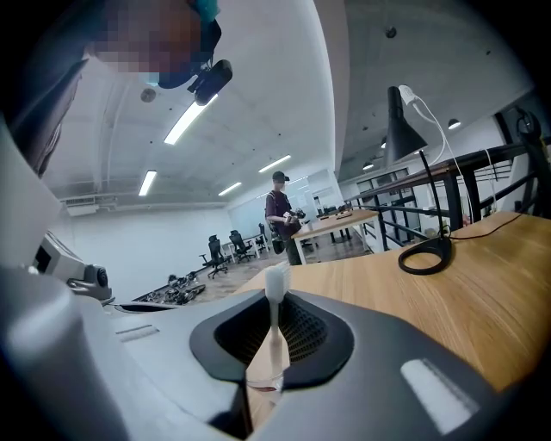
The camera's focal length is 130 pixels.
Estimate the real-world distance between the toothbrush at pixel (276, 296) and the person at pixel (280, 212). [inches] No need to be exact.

69in

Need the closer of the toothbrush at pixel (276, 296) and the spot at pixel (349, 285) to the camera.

the toothbrush at pixel (276, 296)

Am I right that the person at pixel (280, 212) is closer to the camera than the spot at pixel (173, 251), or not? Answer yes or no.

yes

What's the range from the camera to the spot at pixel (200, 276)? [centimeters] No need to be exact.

367cm

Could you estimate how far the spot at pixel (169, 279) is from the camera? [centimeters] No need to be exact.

321cm

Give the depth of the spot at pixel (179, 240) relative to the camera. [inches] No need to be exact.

158in

